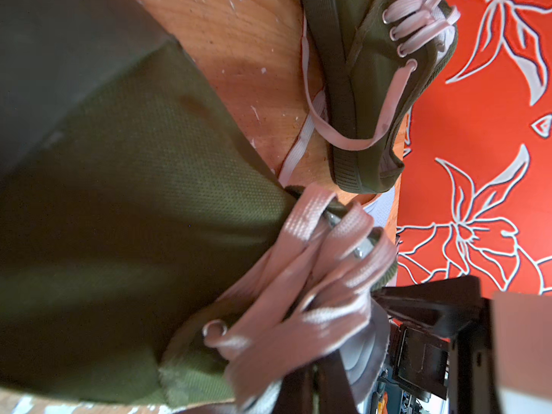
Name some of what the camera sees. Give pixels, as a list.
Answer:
- pale pink laces (321, 287)

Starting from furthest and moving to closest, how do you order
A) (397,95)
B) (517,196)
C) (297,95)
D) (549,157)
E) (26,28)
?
(517,196), (549,157), (297,95), (397,95), (26,28)

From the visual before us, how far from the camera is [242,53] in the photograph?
151 mm

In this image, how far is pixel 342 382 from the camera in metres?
0.068

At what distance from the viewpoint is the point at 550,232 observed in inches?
18.38

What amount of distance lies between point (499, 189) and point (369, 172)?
19.63 inches

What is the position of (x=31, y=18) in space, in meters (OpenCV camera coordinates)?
(-0.059, -0.043, 0.070)

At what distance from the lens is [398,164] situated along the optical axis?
0.260 meters

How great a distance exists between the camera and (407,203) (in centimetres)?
64.5

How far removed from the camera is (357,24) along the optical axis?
0.163 m

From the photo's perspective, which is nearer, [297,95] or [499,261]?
[297,95]

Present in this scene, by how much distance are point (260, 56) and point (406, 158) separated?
573mm

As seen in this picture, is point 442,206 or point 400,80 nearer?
point 400,80

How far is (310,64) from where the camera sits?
0.203 meters

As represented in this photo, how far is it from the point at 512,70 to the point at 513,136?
0.408 feet

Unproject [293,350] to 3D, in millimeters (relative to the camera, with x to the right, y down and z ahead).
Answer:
(6, 42, 84)

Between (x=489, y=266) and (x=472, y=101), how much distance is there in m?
0.368

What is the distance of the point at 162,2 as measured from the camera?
11.4cm
